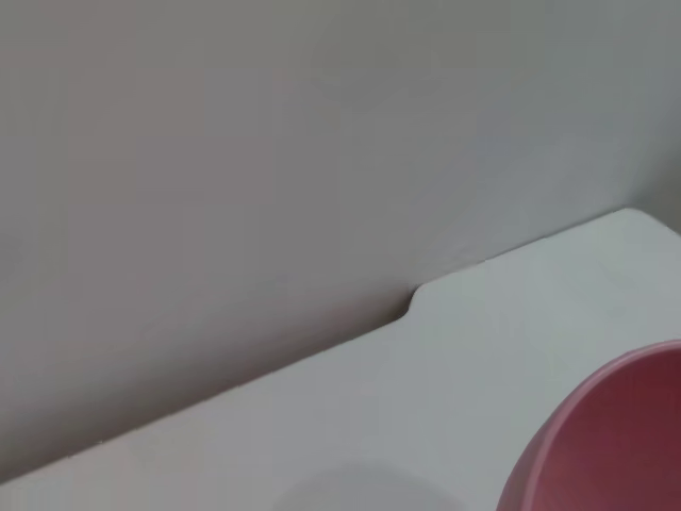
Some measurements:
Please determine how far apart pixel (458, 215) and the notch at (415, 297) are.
Straight line: 75 millimeters.
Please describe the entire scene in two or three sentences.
A smooth white surface with a stepped back edge lies against a plain greyish wall, with a dark gap along part of that edge. In the lower right corner, a pinkish-red rounded object with a curved rim, resembling a cup or bowl, is partly visible. A soft shadow falls on the white surface near the bottom of the picture.
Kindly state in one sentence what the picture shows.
The picture shows part of a pinkish-red, round-rimmed container at the lower right, over a white surface that adjoins a plain grey wall.
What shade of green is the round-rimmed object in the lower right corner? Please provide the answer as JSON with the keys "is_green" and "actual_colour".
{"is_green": false, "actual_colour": "pinkish-red"}
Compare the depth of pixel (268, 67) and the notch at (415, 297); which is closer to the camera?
Pretty sure it's pixel (268, 67).
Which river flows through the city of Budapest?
The Danube
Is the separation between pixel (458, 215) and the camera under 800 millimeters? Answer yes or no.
Yes.
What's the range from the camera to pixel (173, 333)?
I'd say 376 millimeters.
